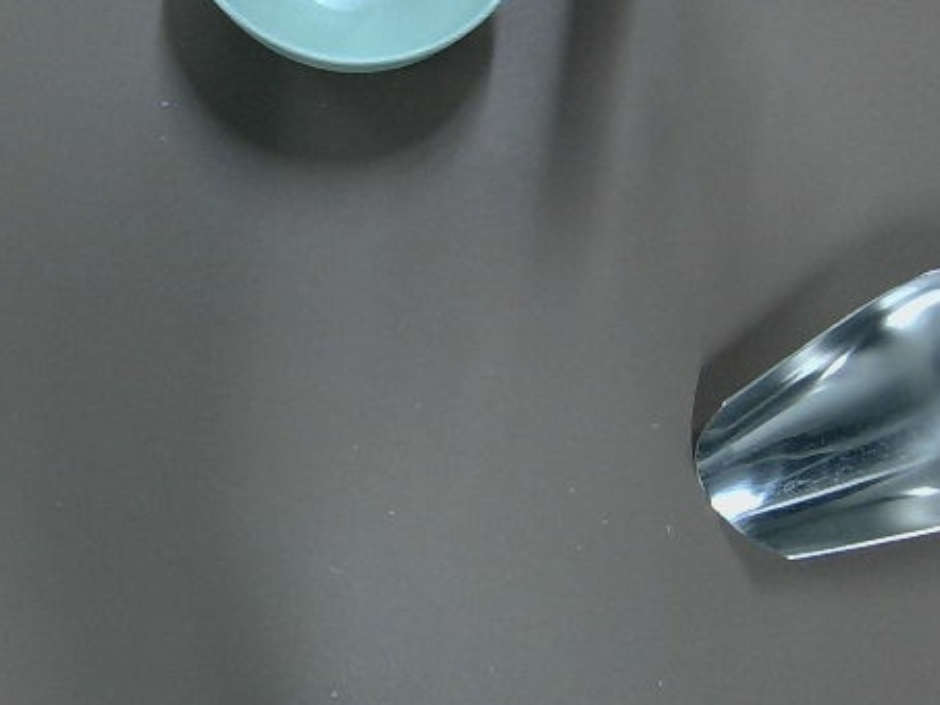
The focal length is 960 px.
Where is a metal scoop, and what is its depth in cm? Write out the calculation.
Position in the image: (895, 429)
Opposite edges: (856, 310), (904, 538)
Size in pixels = sqrt((904 - 856)^2 + (538 - 310)^2) = 233 px
True size: about 9.3 cm
Depth = focal length * true size / size in pixels = 960 * 9.3 / 233 = 38.3 cm
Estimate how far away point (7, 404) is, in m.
0.382
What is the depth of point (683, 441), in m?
0.399
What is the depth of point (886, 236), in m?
0.407
